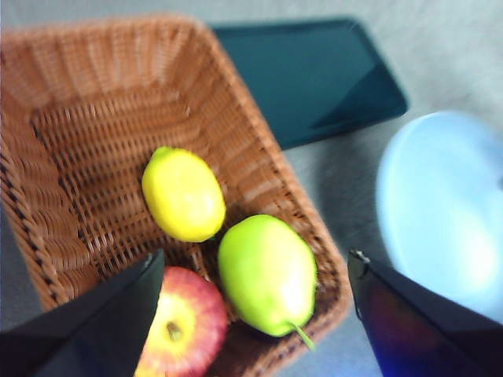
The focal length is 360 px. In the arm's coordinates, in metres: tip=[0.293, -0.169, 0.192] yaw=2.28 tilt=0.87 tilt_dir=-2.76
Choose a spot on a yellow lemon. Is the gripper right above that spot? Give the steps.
Yellow lemon: pixel (182, 194)
Going straight down, the gripper lands at: (199, 301)
Offset right in the picture ≈ -0.016 m
Offset up in the picture ≈ 0.074 m
Picture right, in the arm's axes = (cos(yaw), sin(yaw)) = (cos(2.28), sin(2.28)) = (-0.651, 0.759)
Picture up, in the arm's axes = (-sin(yaw), cos(yaw)) = (-0.759, -0.651)
Move = offset right × picture right + offset up × picture up = -0.016 × (-0.651, 0.759) + 0.074 × (-0.759, -0.651) = (-0.046, -0.060) m
New position = tip + move = (0.293, -0.169) + (-0.046, -0.060) = (0.247, -0.229) m
Distance to move = √((-0.046)² + (-0.060)²) = 0.076 m
Lined up (within 0.02 m)? 0.076 ≥ 0.02, so no
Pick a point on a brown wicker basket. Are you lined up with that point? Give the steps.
Brown wicker basket: pixel (71, 110)
Going straight down, the gripper lands at: (199, 301)
Offset right in the picture ≈ -0.107 m
Offset up in the picture ≈ 0.158 m
Picture right, in the arm's axes = (cos(yaw), sin(yaw)) = (cos(2.28), sin(2.28)) = (-0.651, 0.759)
Picture up, in the arm's axes = (-sin(yaw), cos(yaw)) = (-0.759, -0.651)
Move = offset right × picture right + offset up × picture up = -0.107 × (-0.651, 0.759) + 0.158 × (-0.759, -0.651) = (-0.050, -0.184) m
New position = tip + move = (0.293, -0.169) + (-0.050, -0.184) = (0.243, -0.353) m
Distance to move = √((-0.050)² + (-0.184)²) = 0.191 m
Lined up (within 0.02 m)? 0.191 ≥ 0.02, so no
